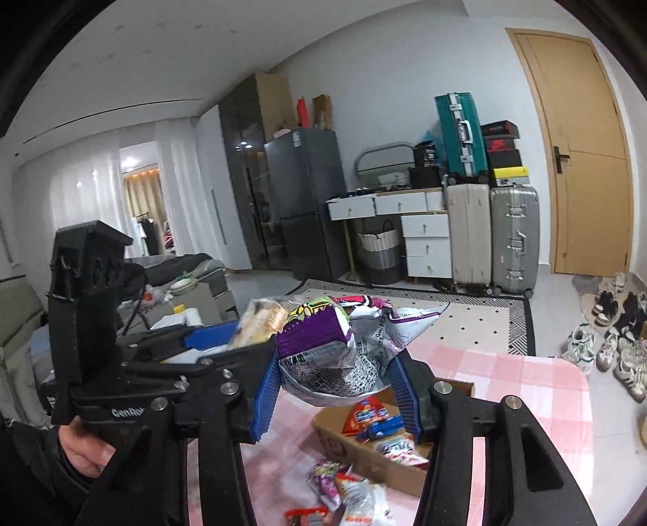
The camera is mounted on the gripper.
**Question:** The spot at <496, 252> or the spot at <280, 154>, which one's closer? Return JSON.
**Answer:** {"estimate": "spot at <496, 252>"}

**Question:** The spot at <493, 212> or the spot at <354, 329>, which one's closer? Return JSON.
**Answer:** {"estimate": "spot at <354, 329>"}

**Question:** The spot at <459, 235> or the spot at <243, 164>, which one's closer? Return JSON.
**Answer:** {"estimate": "spot at <459, 235>"}

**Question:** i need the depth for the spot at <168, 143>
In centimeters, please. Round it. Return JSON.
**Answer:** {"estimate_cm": 299}

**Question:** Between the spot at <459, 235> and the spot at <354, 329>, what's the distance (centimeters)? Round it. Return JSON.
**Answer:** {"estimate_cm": 196}

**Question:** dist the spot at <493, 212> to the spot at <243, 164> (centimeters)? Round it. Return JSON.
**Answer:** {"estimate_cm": 310}

